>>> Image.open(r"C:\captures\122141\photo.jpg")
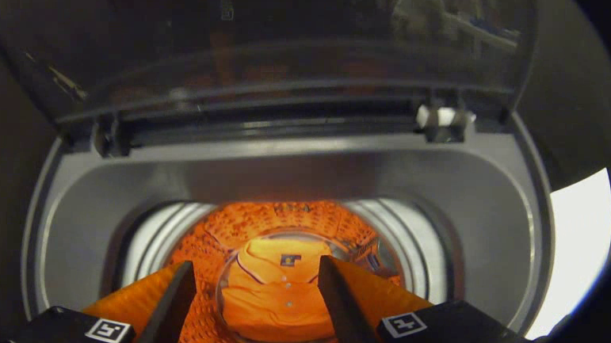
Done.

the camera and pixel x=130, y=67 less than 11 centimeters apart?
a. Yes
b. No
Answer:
b
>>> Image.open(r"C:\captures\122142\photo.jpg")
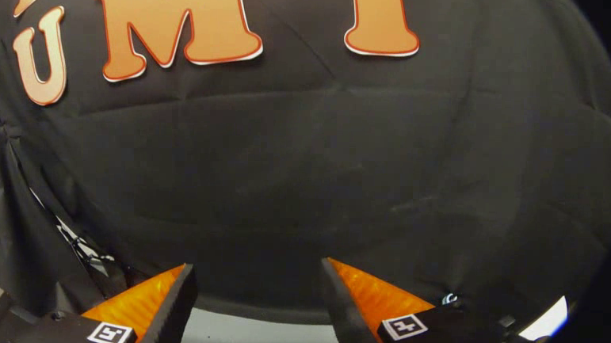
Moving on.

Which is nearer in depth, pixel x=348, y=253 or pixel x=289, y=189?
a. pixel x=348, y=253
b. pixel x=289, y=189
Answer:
b
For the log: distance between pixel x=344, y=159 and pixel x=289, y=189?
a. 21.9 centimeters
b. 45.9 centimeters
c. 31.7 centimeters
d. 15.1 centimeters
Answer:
d
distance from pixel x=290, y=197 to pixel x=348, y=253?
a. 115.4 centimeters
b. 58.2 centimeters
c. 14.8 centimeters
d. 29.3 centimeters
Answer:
d
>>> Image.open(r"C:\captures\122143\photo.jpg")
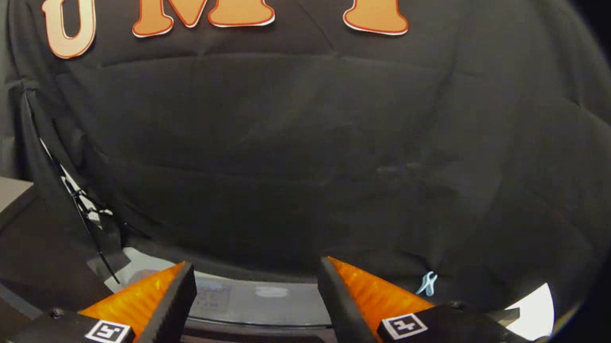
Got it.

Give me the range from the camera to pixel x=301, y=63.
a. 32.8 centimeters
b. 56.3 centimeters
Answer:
b
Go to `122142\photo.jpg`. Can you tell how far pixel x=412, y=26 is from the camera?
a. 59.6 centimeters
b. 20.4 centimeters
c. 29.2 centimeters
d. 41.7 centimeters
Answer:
d
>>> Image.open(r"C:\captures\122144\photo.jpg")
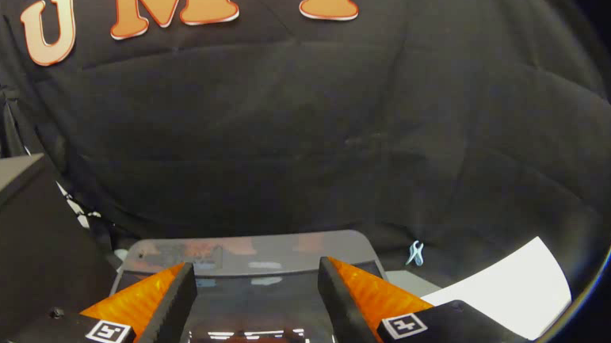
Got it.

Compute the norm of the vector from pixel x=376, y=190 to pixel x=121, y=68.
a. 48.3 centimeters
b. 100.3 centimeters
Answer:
b
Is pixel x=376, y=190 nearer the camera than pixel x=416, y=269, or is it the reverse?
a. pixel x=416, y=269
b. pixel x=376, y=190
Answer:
b
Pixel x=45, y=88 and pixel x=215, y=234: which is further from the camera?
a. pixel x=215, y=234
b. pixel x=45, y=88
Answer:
a
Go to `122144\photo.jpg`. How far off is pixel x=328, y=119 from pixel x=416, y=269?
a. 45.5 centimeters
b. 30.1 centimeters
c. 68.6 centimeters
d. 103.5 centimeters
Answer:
d
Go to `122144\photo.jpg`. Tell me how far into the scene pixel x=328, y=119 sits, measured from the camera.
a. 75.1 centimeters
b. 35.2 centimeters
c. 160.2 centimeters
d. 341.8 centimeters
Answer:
a
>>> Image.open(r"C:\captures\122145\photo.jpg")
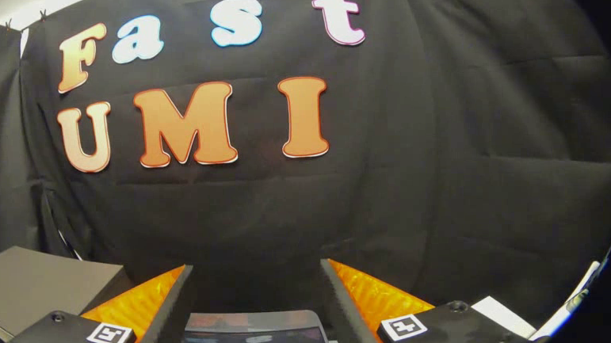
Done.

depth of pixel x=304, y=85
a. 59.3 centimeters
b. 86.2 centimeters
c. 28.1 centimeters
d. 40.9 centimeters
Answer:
b
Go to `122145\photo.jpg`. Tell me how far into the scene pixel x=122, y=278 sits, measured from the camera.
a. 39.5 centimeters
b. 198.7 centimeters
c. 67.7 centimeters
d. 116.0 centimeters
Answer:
a
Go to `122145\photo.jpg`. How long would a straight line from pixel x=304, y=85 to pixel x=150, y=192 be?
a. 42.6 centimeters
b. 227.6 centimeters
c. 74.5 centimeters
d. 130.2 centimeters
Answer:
c
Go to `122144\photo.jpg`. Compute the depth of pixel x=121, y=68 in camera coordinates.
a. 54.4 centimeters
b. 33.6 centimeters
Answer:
a
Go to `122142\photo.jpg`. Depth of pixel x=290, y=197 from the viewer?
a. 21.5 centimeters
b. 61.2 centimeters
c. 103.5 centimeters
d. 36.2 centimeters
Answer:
b
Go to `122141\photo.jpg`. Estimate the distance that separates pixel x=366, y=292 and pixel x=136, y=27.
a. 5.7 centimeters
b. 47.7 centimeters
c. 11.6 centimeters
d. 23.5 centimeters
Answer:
d
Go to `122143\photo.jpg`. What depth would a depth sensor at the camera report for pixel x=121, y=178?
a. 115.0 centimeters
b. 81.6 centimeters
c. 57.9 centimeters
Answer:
b
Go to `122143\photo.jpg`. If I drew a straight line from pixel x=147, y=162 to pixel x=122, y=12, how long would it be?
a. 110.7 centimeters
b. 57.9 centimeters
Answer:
b
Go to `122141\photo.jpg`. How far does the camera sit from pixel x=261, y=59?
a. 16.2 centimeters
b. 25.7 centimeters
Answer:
a
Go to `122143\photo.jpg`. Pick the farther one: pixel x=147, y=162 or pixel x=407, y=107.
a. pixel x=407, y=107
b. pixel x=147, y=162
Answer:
b
